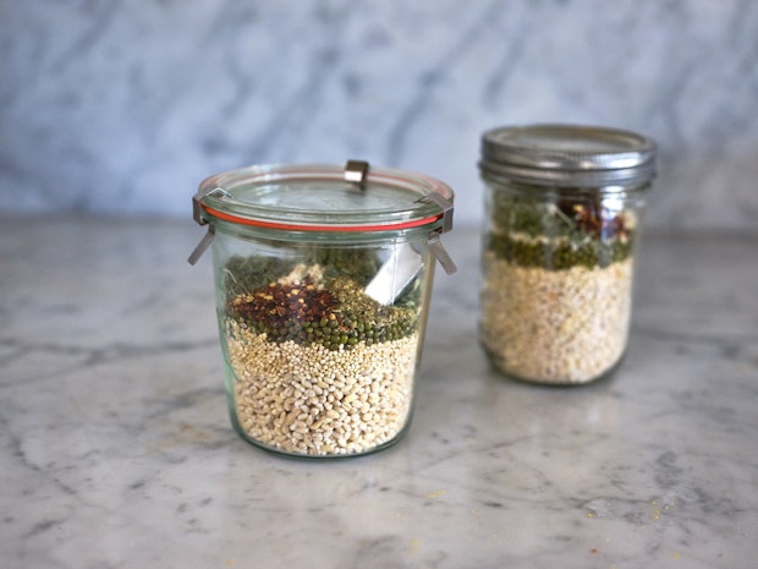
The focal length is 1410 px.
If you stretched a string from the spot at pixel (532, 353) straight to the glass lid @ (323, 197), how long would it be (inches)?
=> It's about 5.5 inches.
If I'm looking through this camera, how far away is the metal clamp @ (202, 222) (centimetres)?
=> It's about 61.4 centimetres away.
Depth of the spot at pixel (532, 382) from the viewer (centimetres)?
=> The depth is 70.4 centimetres.
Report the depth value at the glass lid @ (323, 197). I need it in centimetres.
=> Maybe 63.1 centimetres.
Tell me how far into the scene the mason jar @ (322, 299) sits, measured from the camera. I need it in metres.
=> Close to 0.588 metres.
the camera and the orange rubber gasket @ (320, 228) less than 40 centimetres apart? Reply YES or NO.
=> NO
